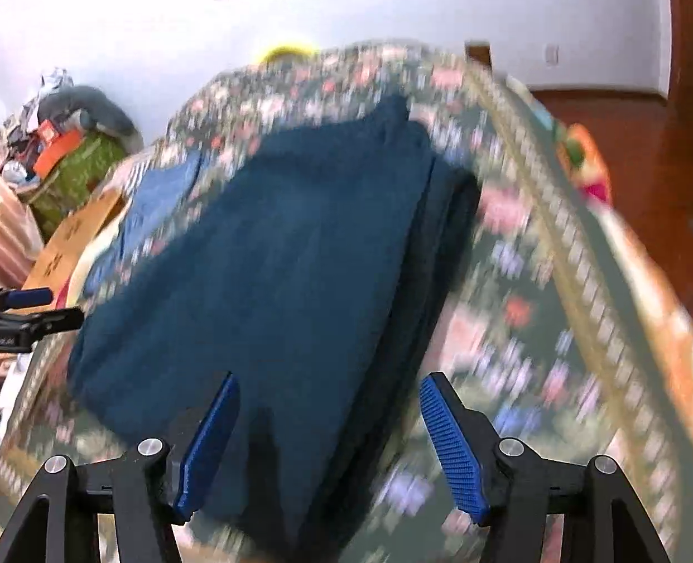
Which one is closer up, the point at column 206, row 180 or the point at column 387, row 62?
the point at column 206, row 180
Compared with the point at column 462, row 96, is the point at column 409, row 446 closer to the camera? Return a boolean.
true
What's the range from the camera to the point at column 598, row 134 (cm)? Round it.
about 111 centimeters
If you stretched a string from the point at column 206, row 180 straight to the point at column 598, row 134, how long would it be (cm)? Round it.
about 156 centimeters
